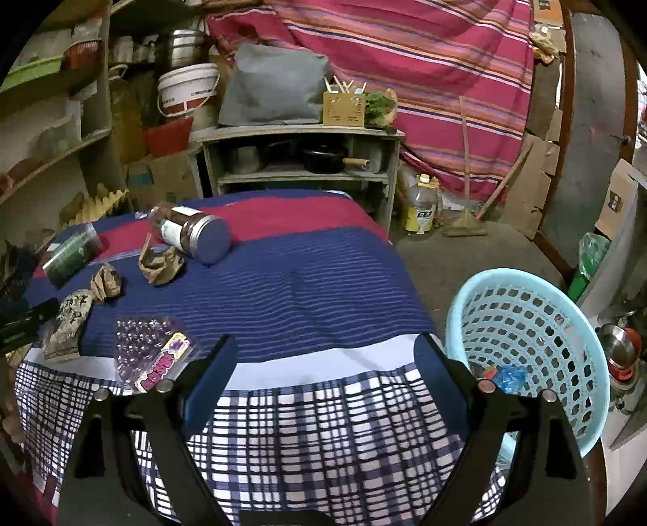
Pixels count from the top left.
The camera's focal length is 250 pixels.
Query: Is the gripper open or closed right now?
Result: Open
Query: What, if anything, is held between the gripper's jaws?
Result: Nothing
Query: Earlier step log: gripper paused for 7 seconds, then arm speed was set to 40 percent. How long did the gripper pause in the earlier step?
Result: 7 seconds
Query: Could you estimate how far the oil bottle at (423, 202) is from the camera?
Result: It's roughly 112.7 cm from the lens.
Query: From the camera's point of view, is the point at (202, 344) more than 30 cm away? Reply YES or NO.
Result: NO
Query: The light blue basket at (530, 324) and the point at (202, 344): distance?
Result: Somewhere around 41.1 cm.
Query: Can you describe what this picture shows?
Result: A gripper reaches over a table with a striped and checked cloth holding a jar, crumpled paper and packaged items, with a light blue plastic basket to the right and cluttered shelves behind.
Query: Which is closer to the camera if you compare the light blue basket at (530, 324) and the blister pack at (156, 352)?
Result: The blister pack is nearer.
